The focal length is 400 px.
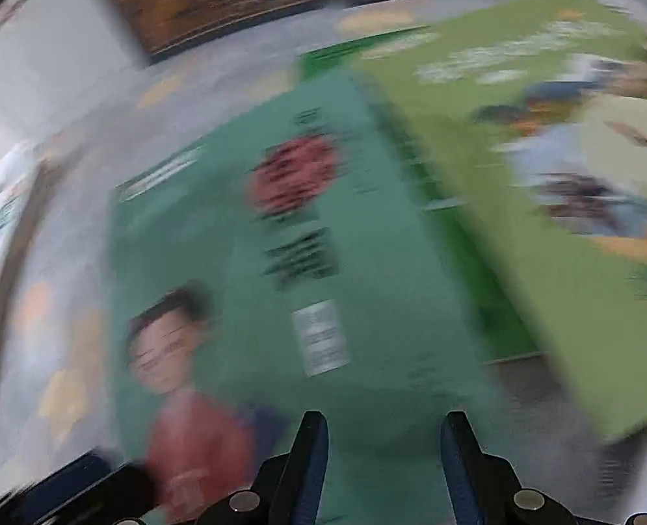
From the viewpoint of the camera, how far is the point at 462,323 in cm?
13.5

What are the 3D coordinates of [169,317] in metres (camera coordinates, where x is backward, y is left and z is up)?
(-0.189, 0.077, -0.025)

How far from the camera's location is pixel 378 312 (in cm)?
14.6

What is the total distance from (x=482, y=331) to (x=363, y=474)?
6.6 centimetres

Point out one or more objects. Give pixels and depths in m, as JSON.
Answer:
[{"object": "light green book", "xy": [602, 175], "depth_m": 0.125}]

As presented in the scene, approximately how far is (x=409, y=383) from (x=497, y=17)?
8.71 inches

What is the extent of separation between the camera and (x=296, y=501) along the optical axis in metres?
0.071

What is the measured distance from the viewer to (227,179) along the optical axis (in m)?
0.214

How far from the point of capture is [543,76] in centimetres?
16.1

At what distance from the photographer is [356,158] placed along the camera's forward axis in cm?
18.3

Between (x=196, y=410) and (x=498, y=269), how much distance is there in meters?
0.137

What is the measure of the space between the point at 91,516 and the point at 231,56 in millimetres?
339

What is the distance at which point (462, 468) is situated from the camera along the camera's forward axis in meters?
0.079

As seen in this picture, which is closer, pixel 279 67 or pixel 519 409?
pixel 519 409

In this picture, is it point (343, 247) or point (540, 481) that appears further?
point (343, 247)

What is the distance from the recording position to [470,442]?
0.087 metres

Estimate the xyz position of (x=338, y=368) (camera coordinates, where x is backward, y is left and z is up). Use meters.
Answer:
(-0.143, -0.005, -0.038)

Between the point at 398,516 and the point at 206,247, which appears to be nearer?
the point at 398,516
